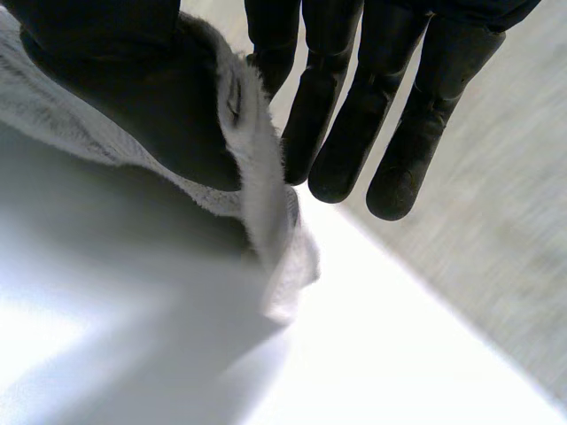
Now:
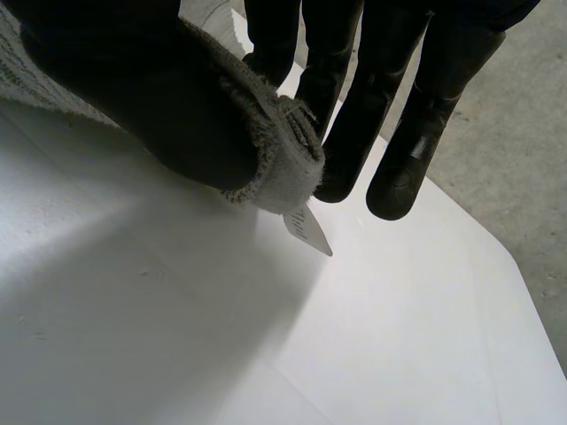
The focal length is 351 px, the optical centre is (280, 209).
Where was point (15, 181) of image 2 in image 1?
out of view
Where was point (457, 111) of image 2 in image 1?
[525, 291]
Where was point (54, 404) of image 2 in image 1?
out of view
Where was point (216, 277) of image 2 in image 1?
out of view
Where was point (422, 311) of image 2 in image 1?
out of view
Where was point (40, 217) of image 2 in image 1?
out of view
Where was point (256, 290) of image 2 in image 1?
out of view
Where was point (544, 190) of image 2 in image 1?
out of view
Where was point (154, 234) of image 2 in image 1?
out of view
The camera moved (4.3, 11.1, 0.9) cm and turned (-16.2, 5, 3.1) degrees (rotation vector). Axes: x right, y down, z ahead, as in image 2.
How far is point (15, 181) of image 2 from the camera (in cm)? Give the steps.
In image 1: out of view, so can't triangulate
Estimated depth ≈ 13.9 cm
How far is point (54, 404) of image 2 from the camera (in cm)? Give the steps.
In image 1: out of view, so can't triangulate
Estimated depth ≈ 10.1 cm
